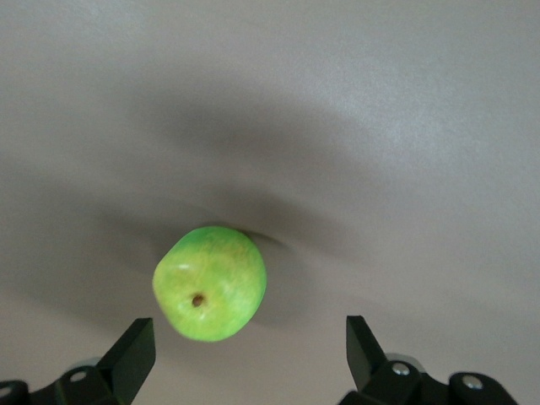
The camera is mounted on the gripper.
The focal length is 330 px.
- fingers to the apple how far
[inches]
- roughly 2.1 inches
